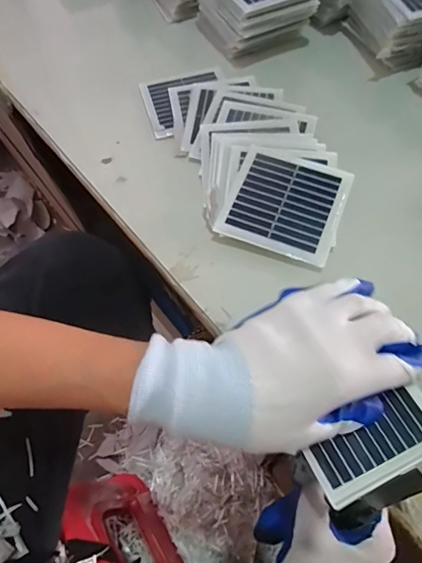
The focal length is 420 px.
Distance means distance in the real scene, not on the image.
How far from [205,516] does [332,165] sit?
0.738 meters

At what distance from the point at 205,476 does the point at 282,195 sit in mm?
729

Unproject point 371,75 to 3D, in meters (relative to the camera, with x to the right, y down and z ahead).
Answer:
(0.181, -0.233, 0.472)

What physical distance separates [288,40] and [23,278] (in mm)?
409

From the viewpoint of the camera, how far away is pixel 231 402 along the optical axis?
0.221m

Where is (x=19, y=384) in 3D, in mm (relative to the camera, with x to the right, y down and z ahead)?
(-111, 59, 240)

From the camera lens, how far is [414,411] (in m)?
0.275

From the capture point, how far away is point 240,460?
93.4 centimetres

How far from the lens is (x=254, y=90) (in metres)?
0.444

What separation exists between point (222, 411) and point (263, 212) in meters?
0.187

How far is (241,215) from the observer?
35.3 cm

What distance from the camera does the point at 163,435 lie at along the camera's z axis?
0.994m

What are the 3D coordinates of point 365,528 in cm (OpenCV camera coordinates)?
(10.4, 16.7, 28.3)

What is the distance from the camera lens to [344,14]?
514 millimetres

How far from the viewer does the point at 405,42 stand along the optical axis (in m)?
0.439

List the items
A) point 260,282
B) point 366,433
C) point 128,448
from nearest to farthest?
point 366,433 → point 260,282 → point 128,448

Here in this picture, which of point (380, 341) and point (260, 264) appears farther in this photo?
point (260, 264)

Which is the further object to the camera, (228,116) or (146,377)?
(228,116)

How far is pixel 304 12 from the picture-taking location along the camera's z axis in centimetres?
46.7

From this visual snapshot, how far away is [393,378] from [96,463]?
0.920 meters

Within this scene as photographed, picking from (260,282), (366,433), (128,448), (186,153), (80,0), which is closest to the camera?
(366,433)

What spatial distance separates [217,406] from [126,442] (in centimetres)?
87.6

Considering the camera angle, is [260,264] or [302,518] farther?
[260,264]
